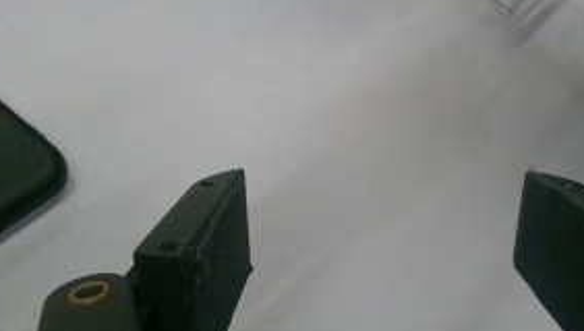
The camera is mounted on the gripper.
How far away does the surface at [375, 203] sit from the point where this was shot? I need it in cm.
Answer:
Roughly 20 centimetres.
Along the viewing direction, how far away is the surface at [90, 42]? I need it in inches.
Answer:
Roughly 8 inches.
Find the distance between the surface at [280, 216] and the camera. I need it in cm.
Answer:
Roughly 18 centimetres.
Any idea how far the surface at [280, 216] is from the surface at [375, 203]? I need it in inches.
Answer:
Roughly 2 inches.
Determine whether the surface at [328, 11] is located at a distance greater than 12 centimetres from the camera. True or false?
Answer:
True.
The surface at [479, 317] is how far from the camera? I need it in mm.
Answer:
Roughly 179 millimetres.
